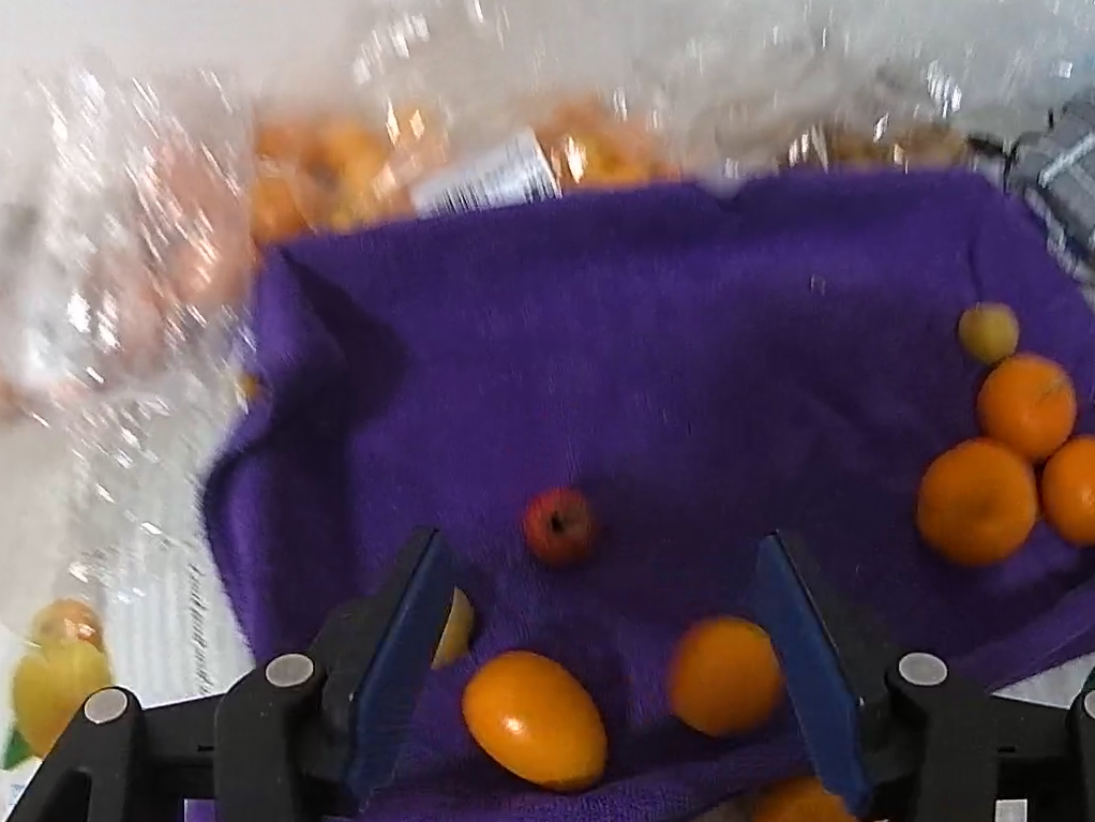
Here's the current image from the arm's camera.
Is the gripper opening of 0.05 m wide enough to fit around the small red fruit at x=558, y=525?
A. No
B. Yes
B
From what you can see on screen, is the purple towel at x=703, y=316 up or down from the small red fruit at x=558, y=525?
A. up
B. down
A
